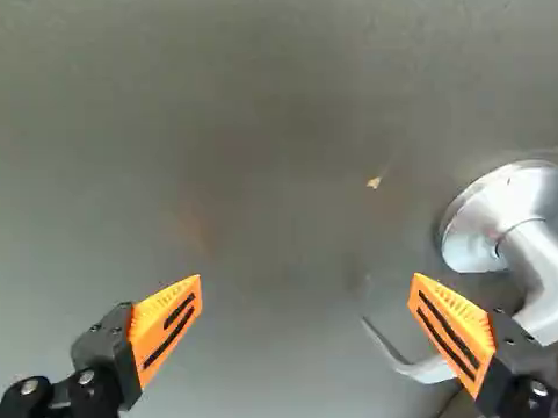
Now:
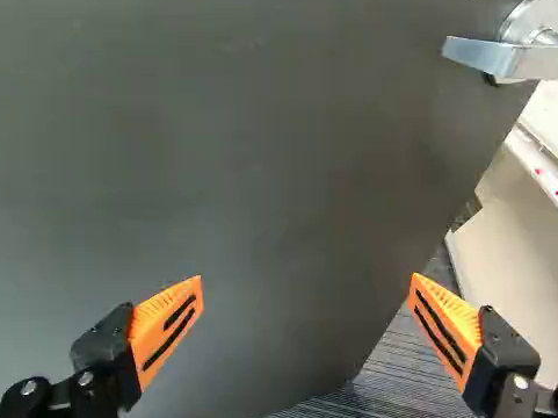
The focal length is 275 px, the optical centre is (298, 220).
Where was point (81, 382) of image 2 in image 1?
on the gripper
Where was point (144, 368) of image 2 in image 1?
on the gripper
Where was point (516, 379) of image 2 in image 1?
on the gripper
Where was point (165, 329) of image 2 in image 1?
on the gripper
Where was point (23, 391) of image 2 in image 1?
on the gripper
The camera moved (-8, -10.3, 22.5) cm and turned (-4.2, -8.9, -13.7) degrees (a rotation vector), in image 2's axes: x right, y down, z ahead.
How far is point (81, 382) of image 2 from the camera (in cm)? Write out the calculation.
In image 1: it moves with the camera, so can't triangulate
Estimated depth ≈ 9.9 cm
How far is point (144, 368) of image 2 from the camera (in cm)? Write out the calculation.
In image 1: it moves with the camera, so can't triangulate
Estimated depth ≈ 12.5 cm
